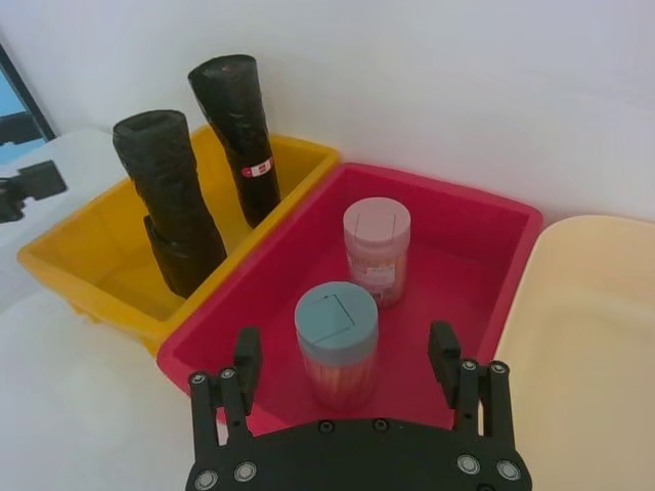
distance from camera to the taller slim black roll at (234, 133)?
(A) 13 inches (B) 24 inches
A

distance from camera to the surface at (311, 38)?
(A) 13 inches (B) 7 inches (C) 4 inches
A

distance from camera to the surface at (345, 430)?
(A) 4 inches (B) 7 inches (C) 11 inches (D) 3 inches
A

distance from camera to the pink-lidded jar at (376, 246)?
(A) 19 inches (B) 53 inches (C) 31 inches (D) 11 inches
D

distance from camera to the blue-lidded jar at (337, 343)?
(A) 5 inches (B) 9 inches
B

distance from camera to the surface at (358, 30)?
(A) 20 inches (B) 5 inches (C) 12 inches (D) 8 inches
C

